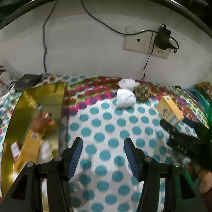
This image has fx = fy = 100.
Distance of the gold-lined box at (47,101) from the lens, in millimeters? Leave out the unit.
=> 271
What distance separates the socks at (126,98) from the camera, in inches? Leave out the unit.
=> 9.8
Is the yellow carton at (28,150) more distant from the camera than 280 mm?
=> no
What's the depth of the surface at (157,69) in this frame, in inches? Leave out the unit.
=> 13.2
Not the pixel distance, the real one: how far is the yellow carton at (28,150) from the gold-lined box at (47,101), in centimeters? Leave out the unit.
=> 17.9
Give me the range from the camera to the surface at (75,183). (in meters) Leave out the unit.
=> 0.147
